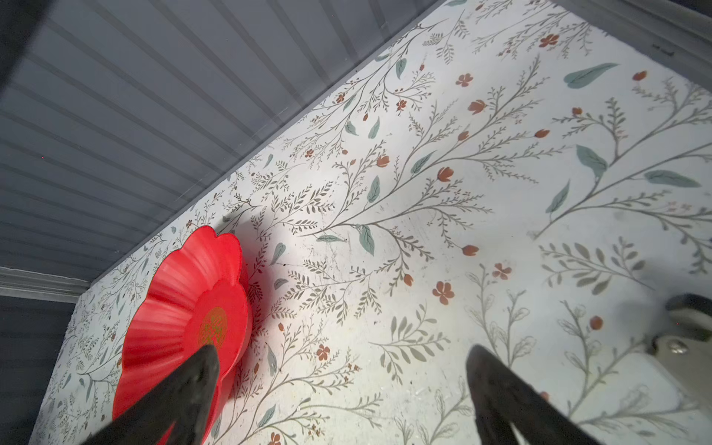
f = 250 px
Input: Which lies at a shorter distance from the camera: the surface at (427,43) or the red flower-shaped fruit bowl at (185,309)?
Output: surface at (427,43)
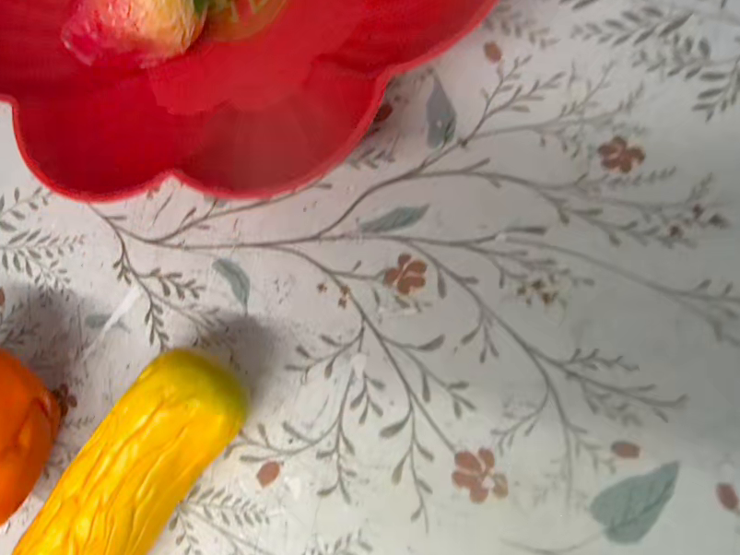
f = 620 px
Input: Which lies at a shorter distance from the camera: the yellow oblong fruit at (130,490) or the surface at (22,29)?
Output: yellow oblong fruit at (130,490)
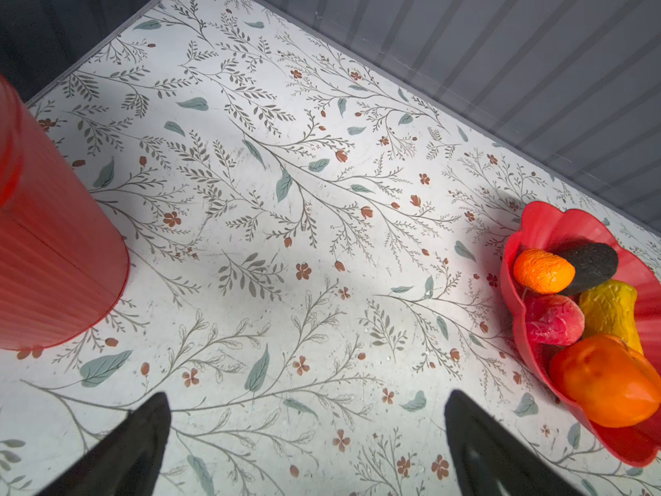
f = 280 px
Input: Which lies at a shorter distance from the camera: the red flower-shaped fruit bowl at (545,219) or the surface at (481,136)?
Output: red flower-shaped fruit bowl at (545,219)
